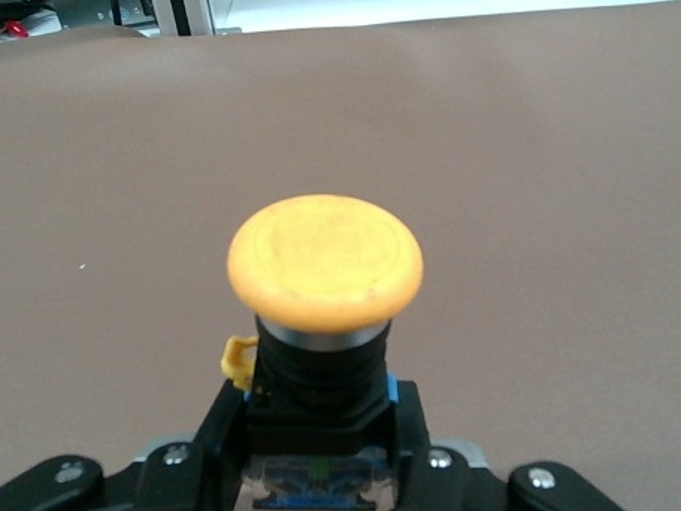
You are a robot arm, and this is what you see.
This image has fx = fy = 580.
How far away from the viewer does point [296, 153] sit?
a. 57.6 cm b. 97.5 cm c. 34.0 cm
c
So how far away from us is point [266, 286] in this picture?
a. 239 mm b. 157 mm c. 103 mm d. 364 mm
c
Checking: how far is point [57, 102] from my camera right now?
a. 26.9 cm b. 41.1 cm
b
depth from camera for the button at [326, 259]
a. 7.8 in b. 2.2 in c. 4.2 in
c
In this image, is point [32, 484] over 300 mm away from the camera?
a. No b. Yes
a
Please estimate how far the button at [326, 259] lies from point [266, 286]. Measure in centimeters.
1.2 cm
